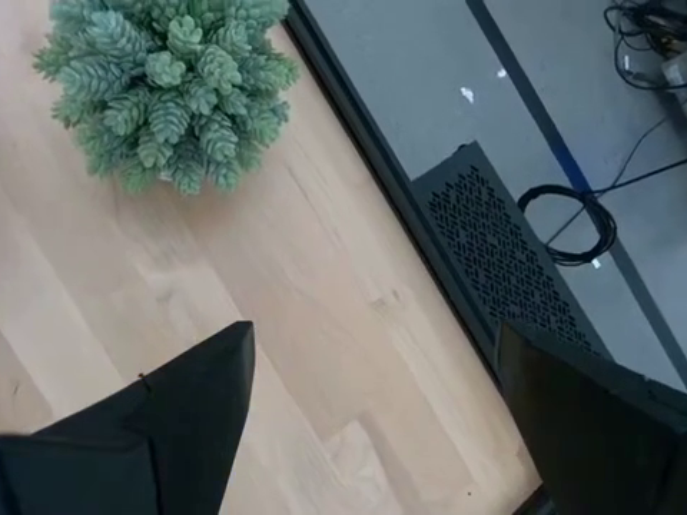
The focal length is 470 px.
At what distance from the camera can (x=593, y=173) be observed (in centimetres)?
166.7

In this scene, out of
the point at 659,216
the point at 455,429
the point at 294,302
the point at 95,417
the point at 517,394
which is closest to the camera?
the point at 95,417

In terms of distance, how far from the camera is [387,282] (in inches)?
15.78

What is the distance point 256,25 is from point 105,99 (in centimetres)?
9.3

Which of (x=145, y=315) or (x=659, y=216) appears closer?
(x=145, y=315)

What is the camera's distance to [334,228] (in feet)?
1.285

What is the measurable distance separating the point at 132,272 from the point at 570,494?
321mm

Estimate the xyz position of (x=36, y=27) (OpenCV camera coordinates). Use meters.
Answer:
(-0.228, -0.171, 0.335)

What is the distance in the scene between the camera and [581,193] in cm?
132.9

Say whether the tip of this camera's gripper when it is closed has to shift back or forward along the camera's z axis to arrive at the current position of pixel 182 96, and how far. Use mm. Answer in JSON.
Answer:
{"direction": "forward", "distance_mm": 137}

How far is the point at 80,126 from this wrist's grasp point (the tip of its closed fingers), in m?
0.225

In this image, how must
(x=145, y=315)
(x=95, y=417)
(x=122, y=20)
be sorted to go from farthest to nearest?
1. (x=145, y=315)
2. (x=122, y=20)
3. (x=95, y=417)

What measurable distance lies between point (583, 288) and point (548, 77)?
2.471 feet

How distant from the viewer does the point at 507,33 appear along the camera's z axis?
5.348 feet

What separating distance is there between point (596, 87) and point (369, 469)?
71.88 inches

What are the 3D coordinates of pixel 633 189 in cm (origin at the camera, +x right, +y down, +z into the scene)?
(106.9, -25.1, 173.0)

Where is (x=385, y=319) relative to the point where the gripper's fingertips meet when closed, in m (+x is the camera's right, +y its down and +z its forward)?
(0.028, 0.034, 0.286)

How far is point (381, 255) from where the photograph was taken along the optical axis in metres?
0.403

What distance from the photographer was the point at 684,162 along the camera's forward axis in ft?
6.011

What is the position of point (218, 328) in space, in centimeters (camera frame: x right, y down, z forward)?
(-9.5, 5.4, 34.8)

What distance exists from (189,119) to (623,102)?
1966 millimetres

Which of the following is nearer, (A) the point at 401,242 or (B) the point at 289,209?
(B) the point at 289,209

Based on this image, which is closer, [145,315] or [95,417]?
[95,417]

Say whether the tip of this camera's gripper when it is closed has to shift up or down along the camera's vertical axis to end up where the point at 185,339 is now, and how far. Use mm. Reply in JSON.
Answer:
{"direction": "down", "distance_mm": 42}

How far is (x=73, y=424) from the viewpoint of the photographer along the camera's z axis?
5.9 cm

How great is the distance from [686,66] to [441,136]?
101.5 cm

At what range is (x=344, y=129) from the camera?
0.408 metres
